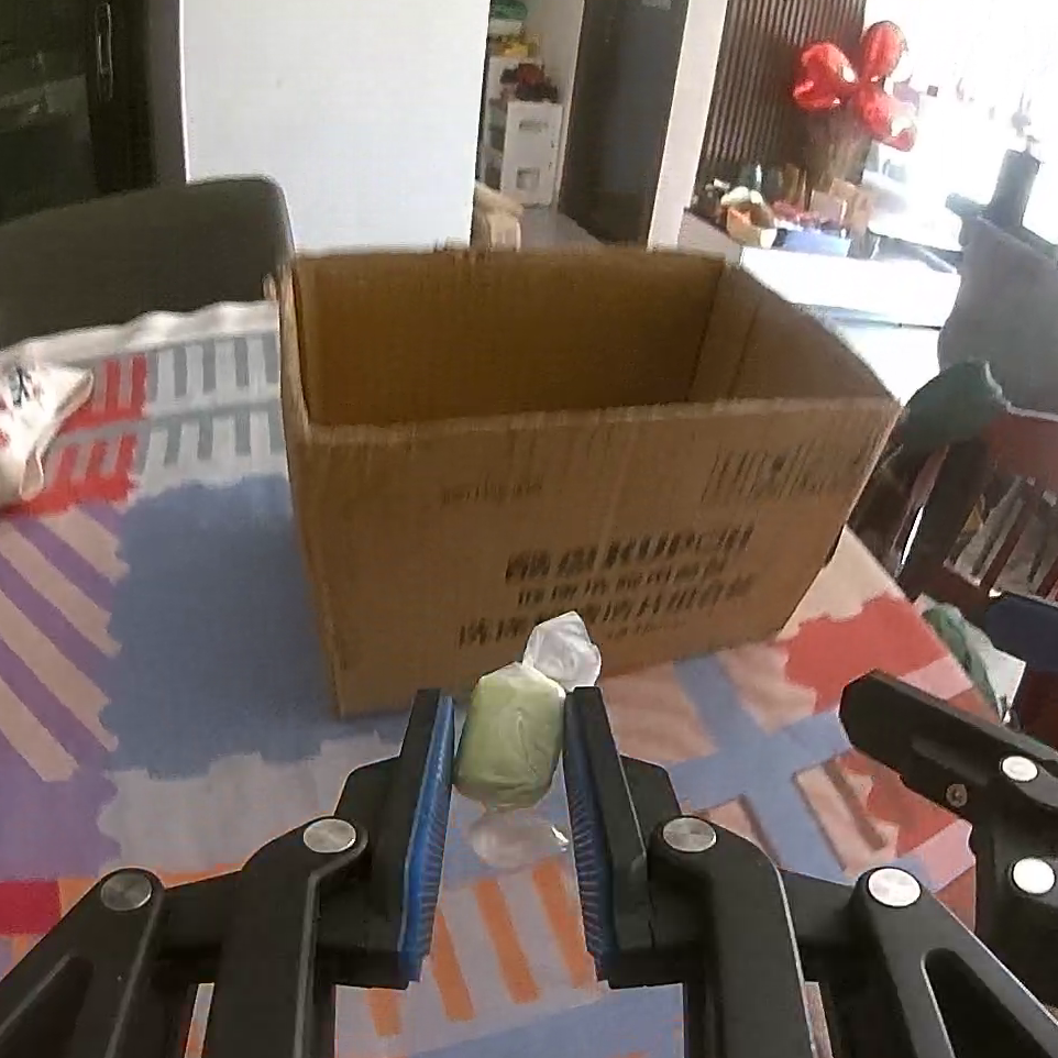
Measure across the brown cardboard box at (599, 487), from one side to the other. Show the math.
Physical span ≈ 20.3 cm
Edges: (570, 253), (622, 670)
Apparent span = √((622 - 570)² + (670 - 253)²) = 420 px
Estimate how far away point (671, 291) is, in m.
0.337
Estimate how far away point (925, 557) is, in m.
0.559
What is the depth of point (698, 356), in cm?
37.2
